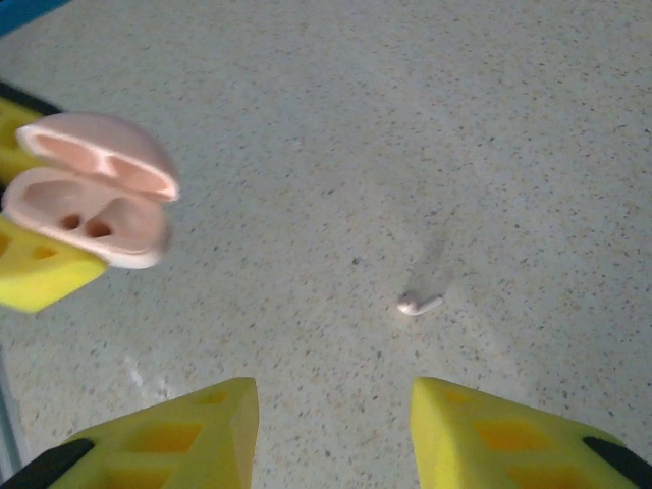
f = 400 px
What is the projected distance from the fingertips to the pink charging case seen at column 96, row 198 along the approach direction?
[A] 0.078 metres
[B] 0.117 metres
[C] 0.052 metres
Answer: C
How big is the sideways gap from the hand to the pink charging case, and which way?
[A] right by 0.075 metres
[B] left by 0.075 metres
Answer: B
Which direction, up or down in its own view, must the hand go to point right at the pink charging case?
[A] down
[B] up
Answer: B
